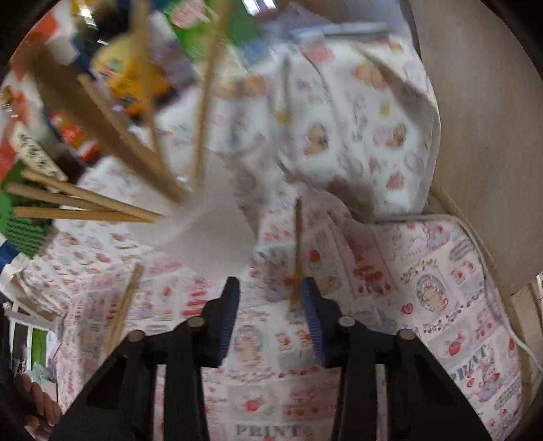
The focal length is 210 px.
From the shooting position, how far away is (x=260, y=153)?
196mm

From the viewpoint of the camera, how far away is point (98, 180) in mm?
174

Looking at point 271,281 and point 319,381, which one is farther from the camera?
point 271,281

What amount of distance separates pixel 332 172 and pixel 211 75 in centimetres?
18.4

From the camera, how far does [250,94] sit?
0.488ft

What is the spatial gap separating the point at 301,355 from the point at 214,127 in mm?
203

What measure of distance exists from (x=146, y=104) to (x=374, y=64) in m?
0.210

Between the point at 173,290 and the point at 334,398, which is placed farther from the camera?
the point at 173,290

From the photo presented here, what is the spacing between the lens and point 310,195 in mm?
223

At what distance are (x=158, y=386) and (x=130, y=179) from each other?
22.5 centimetres

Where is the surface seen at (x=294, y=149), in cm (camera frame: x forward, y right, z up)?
(19.9, 2.5, 8.1)

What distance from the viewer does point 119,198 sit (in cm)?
20.2

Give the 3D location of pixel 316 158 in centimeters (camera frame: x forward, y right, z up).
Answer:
(21.1, 5.0, 7.6)

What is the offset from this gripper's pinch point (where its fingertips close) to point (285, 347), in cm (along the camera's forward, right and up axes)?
(1.5, 1.1, -5.6)

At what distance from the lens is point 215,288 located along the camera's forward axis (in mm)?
201

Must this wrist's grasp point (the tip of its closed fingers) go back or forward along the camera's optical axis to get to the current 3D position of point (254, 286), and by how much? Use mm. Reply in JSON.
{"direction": "forward", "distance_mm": 59}

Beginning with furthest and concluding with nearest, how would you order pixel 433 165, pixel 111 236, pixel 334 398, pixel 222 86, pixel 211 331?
1. pixel 111 236
2. pixel 433 165
3. pixel 222 86
4. pixel 334 398
5. pixel 211 331

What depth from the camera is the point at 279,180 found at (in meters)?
0.229

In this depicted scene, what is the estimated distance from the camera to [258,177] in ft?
0.724

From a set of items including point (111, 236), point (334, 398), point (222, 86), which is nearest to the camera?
point (334, 398)

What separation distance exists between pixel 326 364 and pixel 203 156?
0.125 m

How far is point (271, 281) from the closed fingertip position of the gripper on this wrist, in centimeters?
5.7

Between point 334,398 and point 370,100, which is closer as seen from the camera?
point 334,398

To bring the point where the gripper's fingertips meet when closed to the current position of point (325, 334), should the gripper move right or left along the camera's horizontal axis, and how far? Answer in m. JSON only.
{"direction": "right", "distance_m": 0.021}

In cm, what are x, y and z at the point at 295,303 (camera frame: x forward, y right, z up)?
(16.5, 2.1, -6.2)

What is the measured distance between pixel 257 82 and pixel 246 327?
20.9 centimetres

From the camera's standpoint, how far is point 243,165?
20.3 cm
